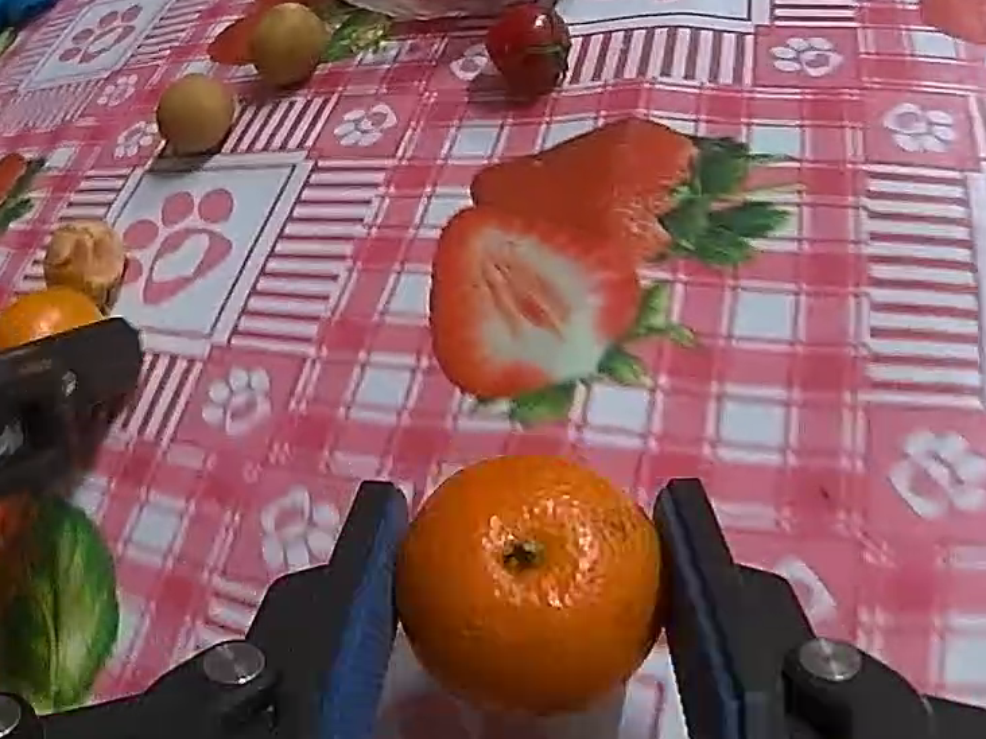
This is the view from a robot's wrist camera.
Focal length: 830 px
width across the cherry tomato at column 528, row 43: 23 millimetres.
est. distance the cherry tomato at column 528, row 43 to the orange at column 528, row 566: 160 millimetres.
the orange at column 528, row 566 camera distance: 97 millimetres.
